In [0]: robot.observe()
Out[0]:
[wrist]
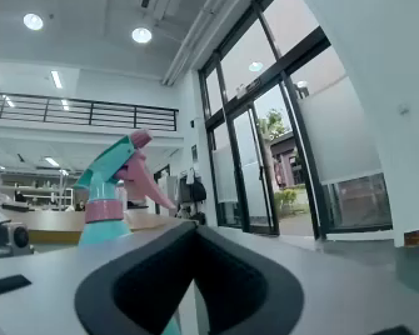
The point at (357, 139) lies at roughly 1.85 m from the camera.
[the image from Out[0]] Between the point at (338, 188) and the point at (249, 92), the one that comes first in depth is the point at (338, 188).
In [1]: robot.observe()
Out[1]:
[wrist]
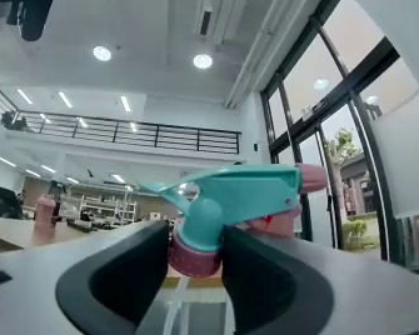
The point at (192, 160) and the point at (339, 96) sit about 3.63 m from each other.
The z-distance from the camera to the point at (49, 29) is 3.07 m.
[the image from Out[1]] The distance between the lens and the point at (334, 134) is 2.63 m.
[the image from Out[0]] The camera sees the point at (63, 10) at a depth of 2.64 m.
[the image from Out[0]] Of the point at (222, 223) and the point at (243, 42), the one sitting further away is the point at (222, 223).
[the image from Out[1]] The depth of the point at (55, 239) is 0.60 m.
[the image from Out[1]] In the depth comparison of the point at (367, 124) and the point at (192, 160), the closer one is the point at (367, 124).
